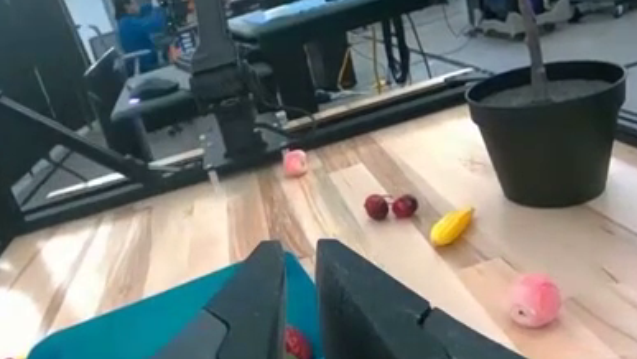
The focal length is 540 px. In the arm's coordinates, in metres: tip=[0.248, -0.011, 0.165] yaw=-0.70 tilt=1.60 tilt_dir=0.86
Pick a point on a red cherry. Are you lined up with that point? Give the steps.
Red cherry: pixel (376, 208)
Spot straight below the gripper: below the picture
Gap right in the picture ≈ 0.073 m
Gap up in the picture ≈ 0.375 m
Picture right, in the arm's axes = (cos(yaw), sin(yaw)) = (cos(-0.70), sin(-0.70)) = (0.765, -0.644)
Picture up, in the arm's axes = (-sin(yaw), cos(yaw)) = (0.644, 0.765)
Move = gap right * picture right + gap up * picture up = 0.073 * (0.765, -0.644) + 0.375 * (0.644, 0.765) = (0.297, 0.240) m
Goal = tip + move = (0.248, -0.011) + (0.297, 0.240) = (0.545, 0.229) m
Length of the move = sqrt(0.297^2 + 0.240^2) = 0.382 m
Lined up (within 0.02 m)? 0.382 >= 0.02, so no
